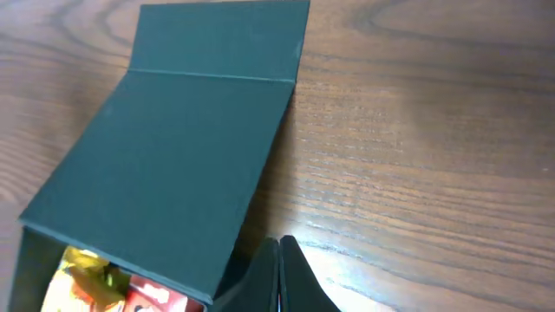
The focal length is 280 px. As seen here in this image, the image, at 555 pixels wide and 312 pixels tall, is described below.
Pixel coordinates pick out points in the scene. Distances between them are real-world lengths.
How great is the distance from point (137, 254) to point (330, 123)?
17.9 cm

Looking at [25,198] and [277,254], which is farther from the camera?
[25,198]

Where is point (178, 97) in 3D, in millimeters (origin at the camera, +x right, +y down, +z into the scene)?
(-95, -56, 275)

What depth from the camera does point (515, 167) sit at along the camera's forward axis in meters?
0.192

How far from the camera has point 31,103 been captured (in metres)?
0.377

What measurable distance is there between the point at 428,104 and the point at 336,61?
8.1cm

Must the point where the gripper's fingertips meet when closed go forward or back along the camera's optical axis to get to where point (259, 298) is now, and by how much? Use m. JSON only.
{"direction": "back", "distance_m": 0.035}

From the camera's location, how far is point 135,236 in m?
0.209

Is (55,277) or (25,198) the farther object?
(25,198)

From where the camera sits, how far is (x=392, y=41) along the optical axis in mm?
225

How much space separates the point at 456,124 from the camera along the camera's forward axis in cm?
20.6

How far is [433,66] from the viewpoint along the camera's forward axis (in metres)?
0.213

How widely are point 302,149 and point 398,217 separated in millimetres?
93

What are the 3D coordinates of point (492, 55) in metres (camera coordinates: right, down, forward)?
(0.157, -0.072, 0.201)

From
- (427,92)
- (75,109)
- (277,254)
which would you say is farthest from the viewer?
(75,109)

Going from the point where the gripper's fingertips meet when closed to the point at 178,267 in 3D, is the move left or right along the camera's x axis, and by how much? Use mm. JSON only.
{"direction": "left", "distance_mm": 65}

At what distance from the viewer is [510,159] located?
0.193m

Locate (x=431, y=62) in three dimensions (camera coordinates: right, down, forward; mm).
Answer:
(120, -71, 214)

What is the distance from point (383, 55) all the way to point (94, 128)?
0.280 metres

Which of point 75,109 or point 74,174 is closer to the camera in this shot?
point 74,174

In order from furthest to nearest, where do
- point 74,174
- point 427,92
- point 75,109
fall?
point 75,109 → point 74,174 → point 427,92

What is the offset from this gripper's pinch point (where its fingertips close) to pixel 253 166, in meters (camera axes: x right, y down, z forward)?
(-0.016, -0.026, 0.121)

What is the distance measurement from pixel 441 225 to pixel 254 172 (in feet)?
0.469

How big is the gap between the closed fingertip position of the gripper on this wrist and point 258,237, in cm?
16.3

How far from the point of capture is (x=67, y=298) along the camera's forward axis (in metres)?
0.235

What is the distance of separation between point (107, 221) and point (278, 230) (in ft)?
0.457

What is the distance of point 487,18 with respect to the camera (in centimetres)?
20.3
